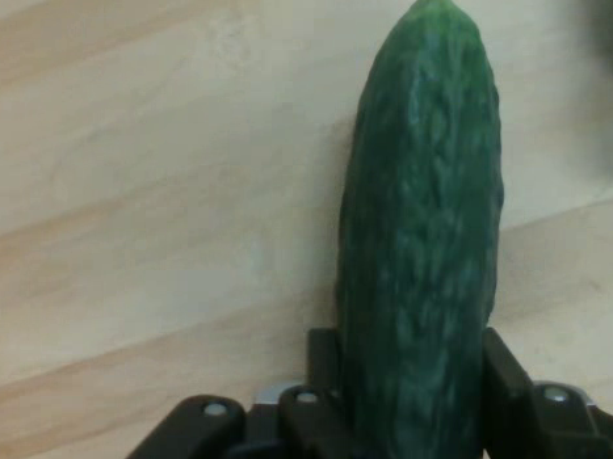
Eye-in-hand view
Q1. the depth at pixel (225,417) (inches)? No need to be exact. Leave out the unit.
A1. 5

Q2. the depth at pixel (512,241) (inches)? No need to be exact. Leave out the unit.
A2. 9

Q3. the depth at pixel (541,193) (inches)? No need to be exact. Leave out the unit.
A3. 9

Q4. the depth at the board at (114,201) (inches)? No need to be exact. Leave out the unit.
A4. 10

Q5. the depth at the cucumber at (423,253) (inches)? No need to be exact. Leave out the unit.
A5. 6

